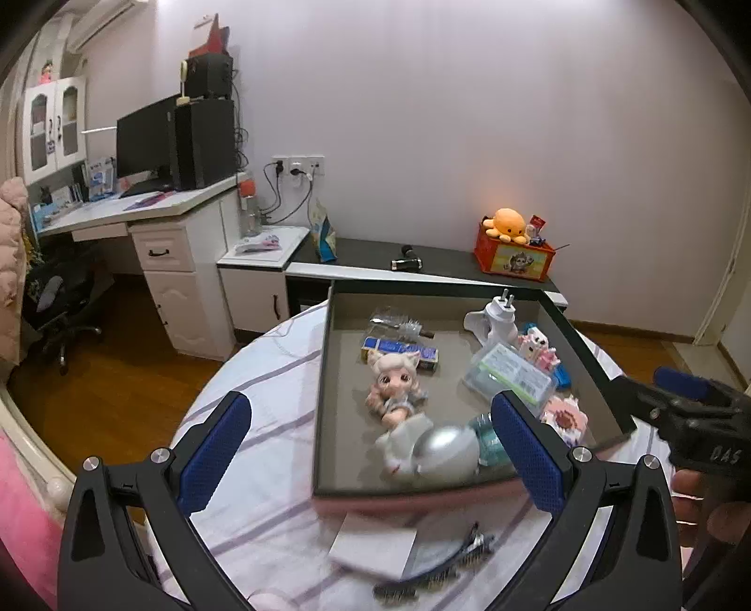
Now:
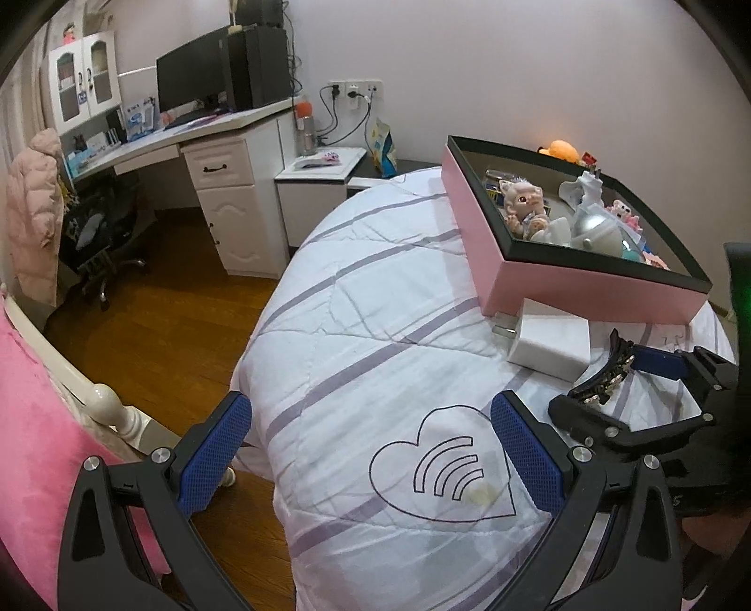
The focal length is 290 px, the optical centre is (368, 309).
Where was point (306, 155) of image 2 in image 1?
[249, 236]
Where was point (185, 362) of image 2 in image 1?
[137, 440]
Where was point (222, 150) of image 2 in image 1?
[165, 235]
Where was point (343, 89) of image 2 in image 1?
[286, 165]
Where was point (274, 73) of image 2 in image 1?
[218, 151]
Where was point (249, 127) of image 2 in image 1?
[189, 212]
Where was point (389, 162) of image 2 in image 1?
[327, 246]
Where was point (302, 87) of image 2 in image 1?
[248, 162]
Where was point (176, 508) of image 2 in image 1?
on the gripper
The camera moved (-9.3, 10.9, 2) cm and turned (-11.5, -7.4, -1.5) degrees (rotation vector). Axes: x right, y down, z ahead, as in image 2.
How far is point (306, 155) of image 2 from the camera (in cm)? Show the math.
Match in image 1: (249, 236)
Lens distortion: too large to triangulate
Depth by eye ~ 116.2 cm
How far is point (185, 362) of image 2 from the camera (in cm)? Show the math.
Match in image 1: (137, 440)
Lens distortion: too large to triangulate
Depth by eye ~ 95.4 cm
